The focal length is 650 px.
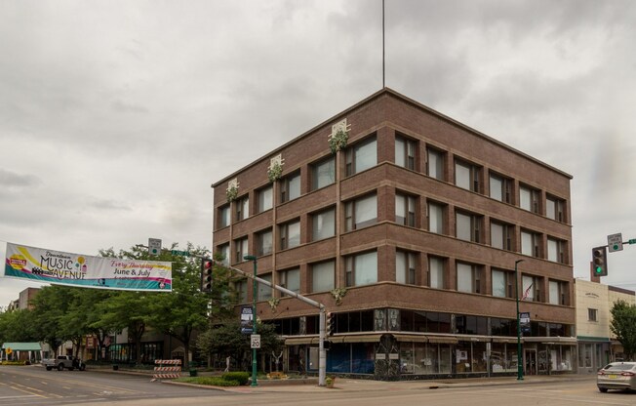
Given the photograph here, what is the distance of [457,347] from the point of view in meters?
49.4

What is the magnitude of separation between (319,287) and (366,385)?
580 inches

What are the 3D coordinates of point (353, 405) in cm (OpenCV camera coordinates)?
(126, 718, 2316)

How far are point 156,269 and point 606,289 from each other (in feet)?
160

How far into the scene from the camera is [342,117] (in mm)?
51188

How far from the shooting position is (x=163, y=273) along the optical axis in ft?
153

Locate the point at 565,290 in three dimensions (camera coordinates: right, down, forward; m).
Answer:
(24.25, 8.56, 64.00)

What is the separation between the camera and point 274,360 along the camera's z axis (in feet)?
182

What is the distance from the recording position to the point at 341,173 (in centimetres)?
5062

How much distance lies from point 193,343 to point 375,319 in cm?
3562

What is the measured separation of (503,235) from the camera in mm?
57281

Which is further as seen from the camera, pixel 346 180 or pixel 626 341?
pixel 626 341

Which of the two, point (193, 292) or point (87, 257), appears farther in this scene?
point (193, 292)

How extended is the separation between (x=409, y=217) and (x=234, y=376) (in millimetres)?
17453

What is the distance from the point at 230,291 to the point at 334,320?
1726 cm

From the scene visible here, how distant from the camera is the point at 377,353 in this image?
44625 mm

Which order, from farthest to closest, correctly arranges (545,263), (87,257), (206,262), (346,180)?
(545,263), (346,180), (87,257), (206,262)

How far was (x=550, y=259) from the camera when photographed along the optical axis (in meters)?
62.9

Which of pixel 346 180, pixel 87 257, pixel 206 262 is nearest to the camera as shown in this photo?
pixel 206 262

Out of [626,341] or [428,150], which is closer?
[428,150]

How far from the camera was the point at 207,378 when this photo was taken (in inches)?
1574

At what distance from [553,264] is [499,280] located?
9452 mm

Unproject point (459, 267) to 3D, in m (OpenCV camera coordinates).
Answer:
(11.26, 5.14, 51.75)
